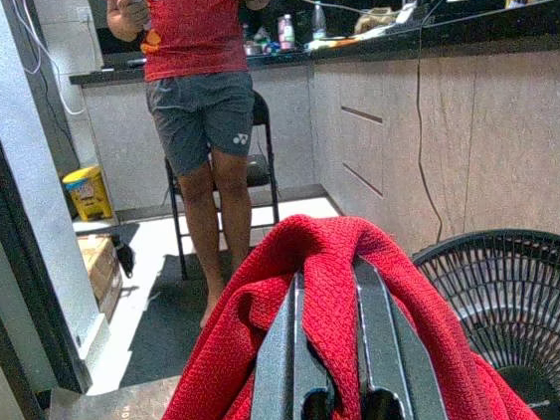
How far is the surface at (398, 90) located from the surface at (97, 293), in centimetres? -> Just about 106.9 centimetres.
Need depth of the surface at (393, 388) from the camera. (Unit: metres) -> Around 0.067 metres.
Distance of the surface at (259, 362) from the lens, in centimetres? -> Somewhere near 7.5 centimetres.
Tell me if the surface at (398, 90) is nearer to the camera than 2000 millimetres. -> yes
